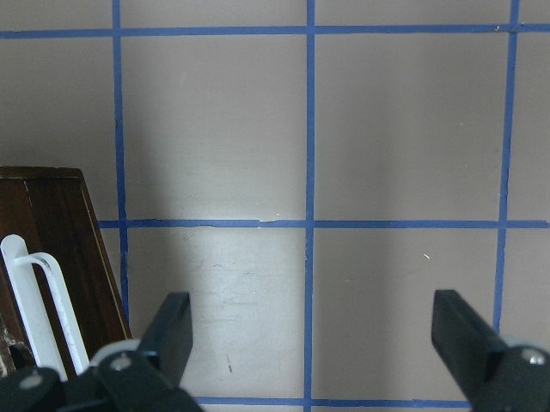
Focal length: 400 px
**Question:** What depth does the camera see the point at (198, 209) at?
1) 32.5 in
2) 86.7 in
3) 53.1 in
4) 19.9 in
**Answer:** 4

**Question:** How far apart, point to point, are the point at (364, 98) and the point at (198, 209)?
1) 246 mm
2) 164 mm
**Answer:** 1

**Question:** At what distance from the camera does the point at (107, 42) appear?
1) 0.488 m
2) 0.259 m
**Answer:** 1

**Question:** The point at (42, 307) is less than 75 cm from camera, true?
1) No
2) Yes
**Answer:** 2

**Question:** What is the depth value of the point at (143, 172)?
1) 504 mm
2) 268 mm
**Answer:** 1

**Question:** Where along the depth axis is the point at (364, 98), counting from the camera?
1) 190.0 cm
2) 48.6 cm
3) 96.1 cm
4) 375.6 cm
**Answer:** 2

